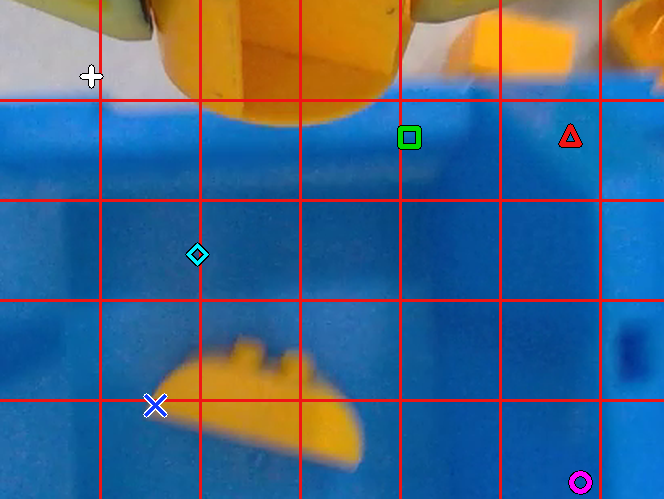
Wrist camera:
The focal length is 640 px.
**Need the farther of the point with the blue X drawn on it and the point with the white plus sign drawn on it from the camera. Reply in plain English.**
The point with the white plus sign drawn on it is farther.

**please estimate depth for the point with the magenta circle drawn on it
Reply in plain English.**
I'd estimate 13cm.

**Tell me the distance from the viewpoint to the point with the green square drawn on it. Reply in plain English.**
Roughly 17cm.

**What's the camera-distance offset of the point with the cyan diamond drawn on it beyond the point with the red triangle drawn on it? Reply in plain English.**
By about 8cm.

